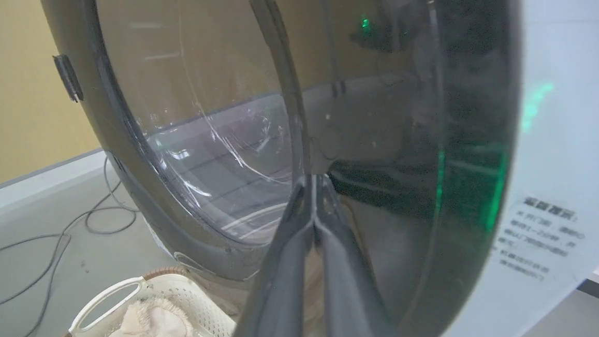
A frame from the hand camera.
What is the distance between the surface at [54, 262] and the surface at [544, 114], measured point to point? Give it in centimeters. Number only.
94.4
what is distance of the surface at [585, 249] to the camera
Give it in centimeters. Number only.
10.4
Depth reading at the surface at [538, 332]? Give it in centimeters. Number only.
49.1
Need depth of the surface at [121, 280] from the camera. Give it in centimeters. Number only.
60.5
camera to the surface at [518, 224] distance pls
Give it in centimeters. Number only.
11.7
What is the distance between the camera and the surface at [128, 118]? Give it in centimeters. Number only.
33.4
Please tell me the depth of the surface at [54, 262] as seen from the camera. Give it in centimeters. Number only.
64.0
